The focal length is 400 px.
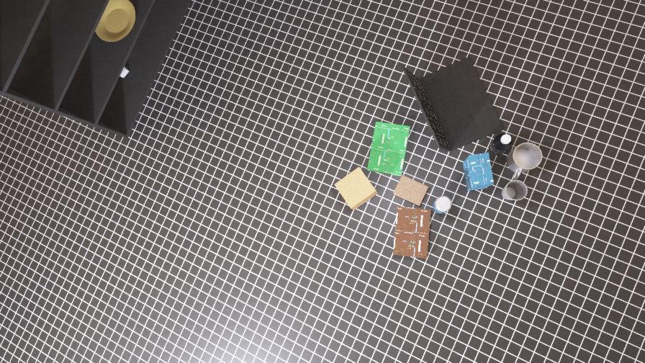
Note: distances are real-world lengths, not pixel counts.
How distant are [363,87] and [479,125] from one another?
0.458m

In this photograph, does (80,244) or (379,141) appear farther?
(80,244)

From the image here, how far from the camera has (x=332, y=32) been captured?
1.638 metres

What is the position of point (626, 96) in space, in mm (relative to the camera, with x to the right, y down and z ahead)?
(1045, -291, 1390)

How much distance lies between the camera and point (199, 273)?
5.325 feet

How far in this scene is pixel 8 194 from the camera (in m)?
1.857

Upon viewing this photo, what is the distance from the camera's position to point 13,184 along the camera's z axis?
186.0 centimetres

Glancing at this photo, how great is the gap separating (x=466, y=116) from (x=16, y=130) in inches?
79.00

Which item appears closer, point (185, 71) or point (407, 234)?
point (407, 234)

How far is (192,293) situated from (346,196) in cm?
74.4

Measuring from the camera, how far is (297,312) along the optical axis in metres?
1.524

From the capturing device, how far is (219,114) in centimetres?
169.3

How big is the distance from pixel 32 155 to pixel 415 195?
5.653 feet

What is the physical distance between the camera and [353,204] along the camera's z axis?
143.2 centimetres

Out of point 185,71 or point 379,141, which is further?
point 185,71

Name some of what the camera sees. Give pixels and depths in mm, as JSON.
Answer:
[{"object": "book", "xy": [412, 232], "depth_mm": 1445}, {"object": "mug", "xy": [523, 158], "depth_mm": 1428}, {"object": "cup", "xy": [515, 190], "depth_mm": 1417}]

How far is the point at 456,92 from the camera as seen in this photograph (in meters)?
1.496

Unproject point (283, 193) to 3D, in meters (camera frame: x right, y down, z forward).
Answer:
(-0.155, 0.047, 1.594)
